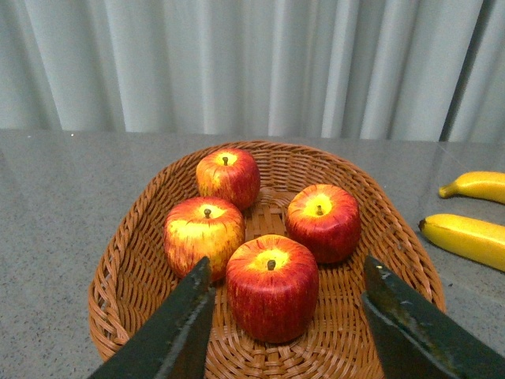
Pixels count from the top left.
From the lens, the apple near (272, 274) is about 20.3 cm away.
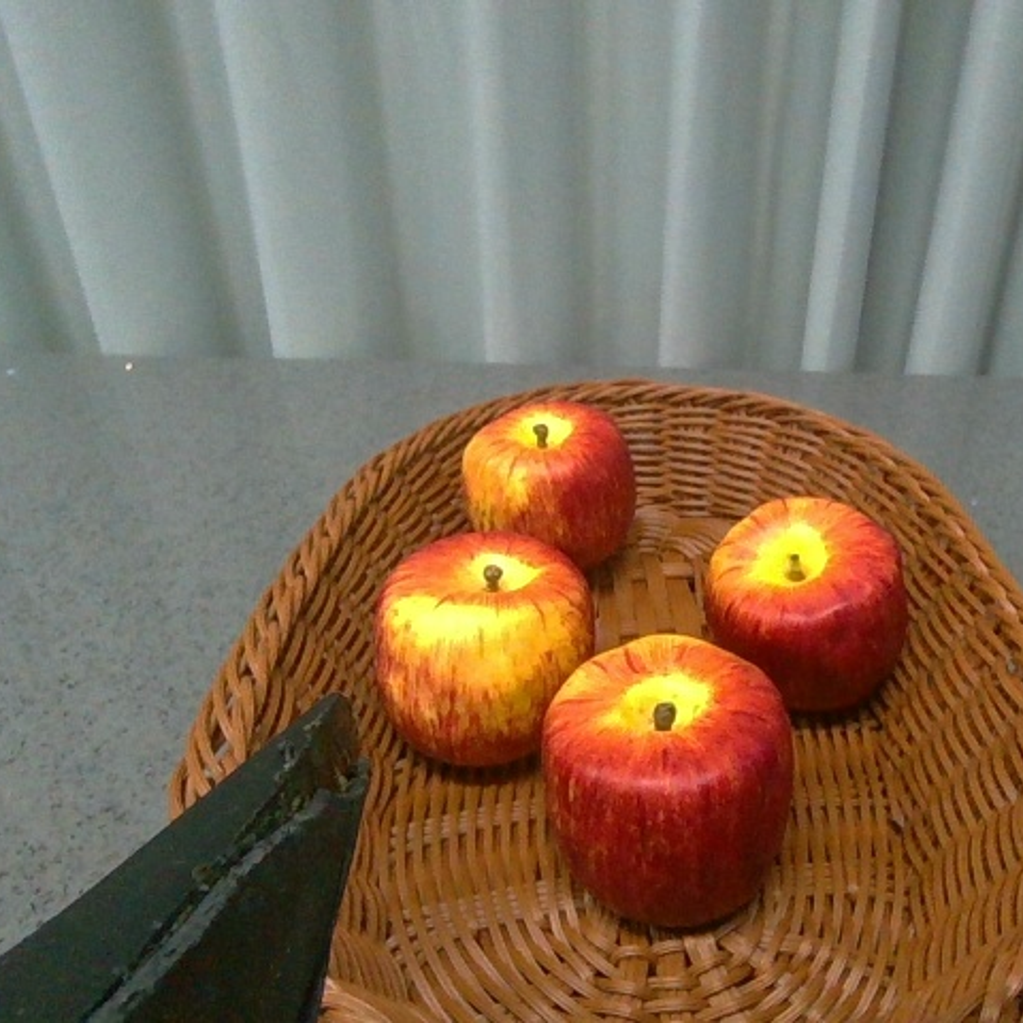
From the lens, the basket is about 22.8 cm away.
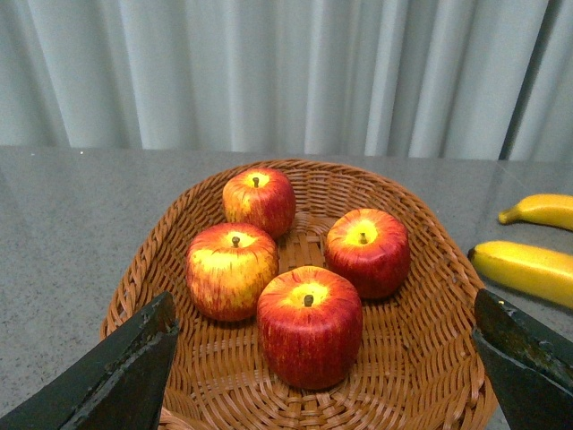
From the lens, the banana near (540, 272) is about 31.1 cm away.
